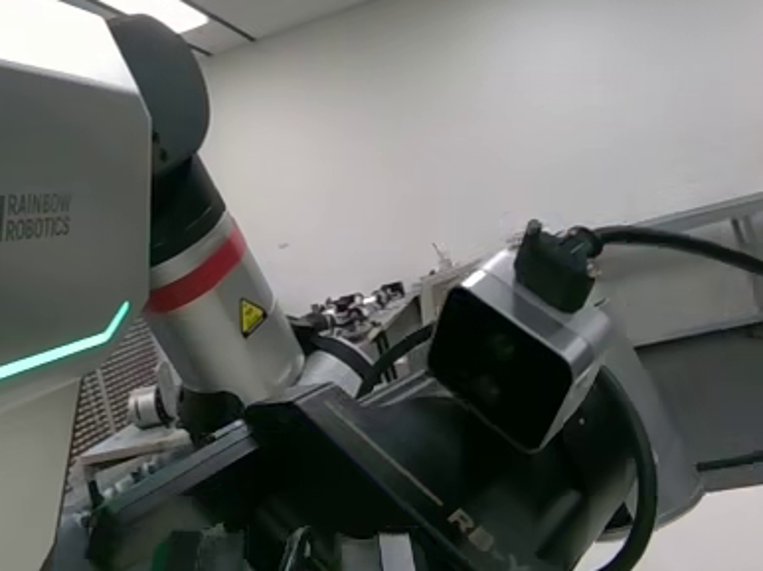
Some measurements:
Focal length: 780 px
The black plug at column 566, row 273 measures two centimetres across.
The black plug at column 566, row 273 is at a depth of twenty-one centimetres.
